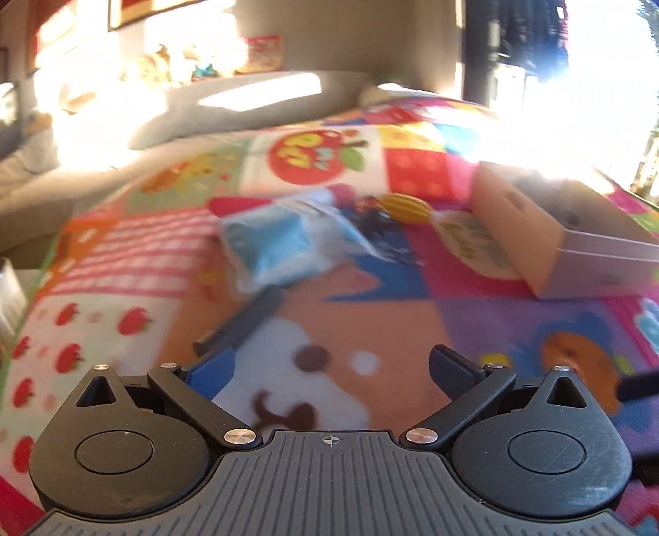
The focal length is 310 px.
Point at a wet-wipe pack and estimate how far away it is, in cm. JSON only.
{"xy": [284, 243], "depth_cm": 23.0}
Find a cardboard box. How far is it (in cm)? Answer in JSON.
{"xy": [568, 240], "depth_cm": 18.9}
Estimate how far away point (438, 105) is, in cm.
55.9
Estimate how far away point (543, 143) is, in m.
0.480
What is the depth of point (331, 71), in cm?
119.4
